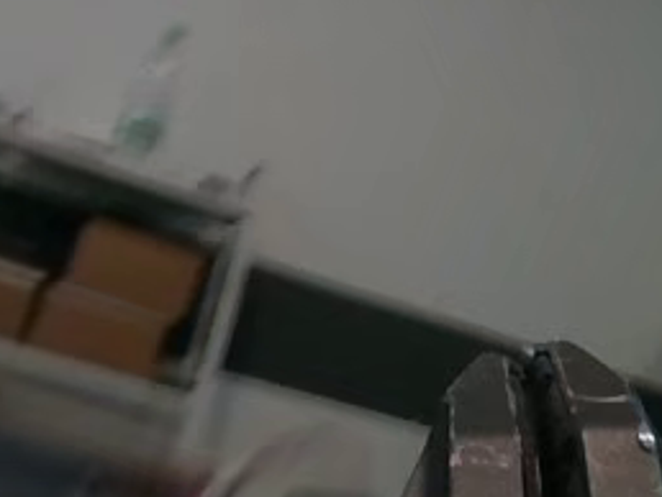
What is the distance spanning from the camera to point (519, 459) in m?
0.08

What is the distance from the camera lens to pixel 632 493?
0.261 feet

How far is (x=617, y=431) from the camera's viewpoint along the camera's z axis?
0.09m

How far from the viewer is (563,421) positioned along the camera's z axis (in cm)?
8.9
